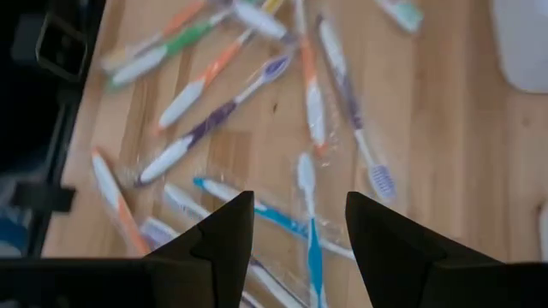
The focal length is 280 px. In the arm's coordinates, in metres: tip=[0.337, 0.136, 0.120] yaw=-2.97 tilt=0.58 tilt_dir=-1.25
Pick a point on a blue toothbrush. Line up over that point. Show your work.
Blue toothbrush: pixel (313, 237)
Going straight down, the gripper lands at: (301, 209)
Offset right in the image ≈ 0.008 m
Offset up in the image ≈ -0.023 m
Image right, in the arm's axes = (cos(yaw), sin(yaw)) = (cos(-2.97), sin(-2.97)) = (-0.985, -0.171)
Image up, in the arm's axes = (-sin(yaw), cos(yaw)) = (0.171, -0.985)
Move = offset right * image right + offset up * image up = 0.008 * (-0.985, -0.171) + (-0.023) * (0.171, -0.985) = (-0.012, 0.021) m
Goal = tip + move = (0.337, 0.136) + (-0.012, 0.021) = (0.325, 0.157) m
Length of the move = sqrt((-0.012)^2 + 0.021^2) = 0.024 m
Lined up before moving (within 0.02 m)? 0.024 >= 0.02, so no
